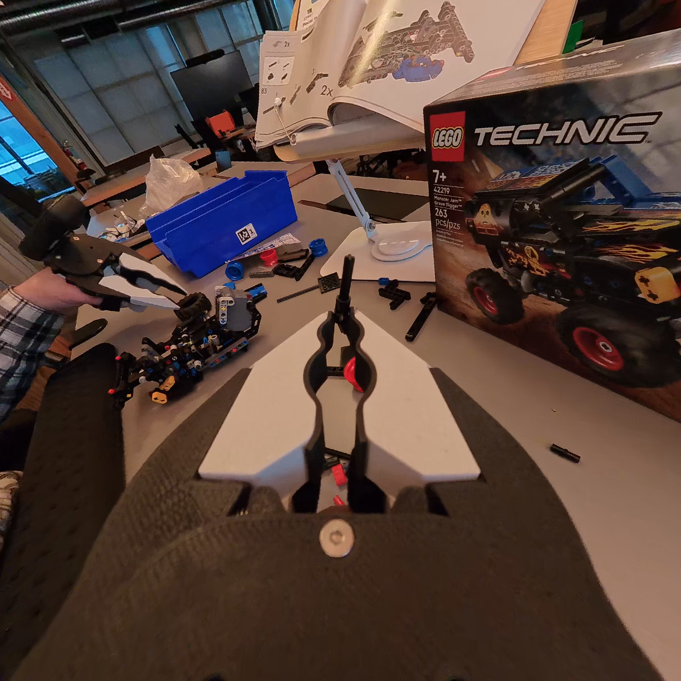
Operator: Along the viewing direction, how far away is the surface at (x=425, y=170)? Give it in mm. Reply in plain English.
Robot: Along the camera's viewing axis, the surface at (x=425, y=170) is 2193 millimetres out.
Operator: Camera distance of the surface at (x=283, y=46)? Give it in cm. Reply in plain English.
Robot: The z-distance from the camera to the surface at (x=283, y=46) is 38.7 centimetres.
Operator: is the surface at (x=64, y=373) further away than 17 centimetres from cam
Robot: Yes
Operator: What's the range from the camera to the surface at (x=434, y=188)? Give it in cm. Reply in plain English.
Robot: From where the picture was taken, the surface at (x=434, y=188) is about 23.7 centimetres away.
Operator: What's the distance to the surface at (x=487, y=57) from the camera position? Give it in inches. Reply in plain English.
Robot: In camera coordinates, the surface at (x=487, y=57) has a depth of 9.2 inches.
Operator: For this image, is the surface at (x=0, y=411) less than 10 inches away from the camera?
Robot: No
